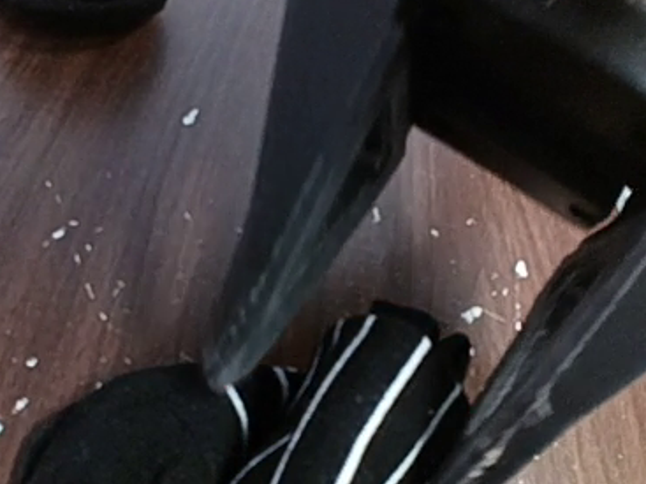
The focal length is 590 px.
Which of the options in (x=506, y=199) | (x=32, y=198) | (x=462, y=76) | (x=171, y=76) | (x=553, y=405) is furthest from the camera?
(x=506, y=199)

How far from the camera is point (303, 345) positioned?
140 millimetres

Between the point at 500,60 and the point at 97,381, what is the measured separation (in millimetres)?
99

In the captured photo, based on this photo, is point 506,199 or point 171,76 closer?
point 171,76

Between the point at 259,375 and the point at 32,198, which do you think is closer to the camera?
the point at 259,375

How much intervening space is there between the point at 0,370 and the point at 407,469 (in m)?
0.083

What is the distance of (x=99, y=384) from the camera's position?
11.5cm

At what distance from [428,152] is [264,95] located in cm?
6.2

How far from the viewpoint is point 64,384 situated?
0.112 meters

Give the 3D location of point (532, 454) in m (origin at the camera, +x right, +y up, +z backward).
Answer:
(0.033, -0.033, -0.086)

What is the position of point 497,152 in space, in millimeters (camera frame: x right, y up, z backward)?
(38, 20, -125)

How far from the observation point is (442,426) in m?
0.100

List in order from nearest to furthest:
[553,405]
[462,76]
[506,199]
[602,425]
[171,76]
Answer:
1. [553,405]
2. [462,76]
3. [602,425]
4. [171,76]
5. [506,199]

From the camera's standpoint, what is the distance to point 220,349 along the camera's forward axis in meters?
0.100

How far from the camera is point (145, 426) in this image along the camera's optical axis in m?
0.100

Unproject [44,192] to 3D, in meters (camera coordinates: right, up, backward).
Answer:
(-0.071, 0.013, -0.140)

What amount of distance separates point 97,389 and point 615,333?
91mm

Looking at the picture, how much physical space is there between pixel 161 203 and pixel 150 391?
2.40 inches

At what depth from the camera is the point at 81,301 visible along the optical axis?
125 mm

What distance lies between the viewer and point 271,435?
0.102m

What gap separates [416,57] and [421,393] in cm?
5.8

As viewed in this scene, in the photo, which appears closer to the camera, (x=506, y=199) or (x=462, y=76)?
(x=462, y=76)

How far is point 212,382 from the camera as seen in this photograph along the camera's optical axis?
0.337ft
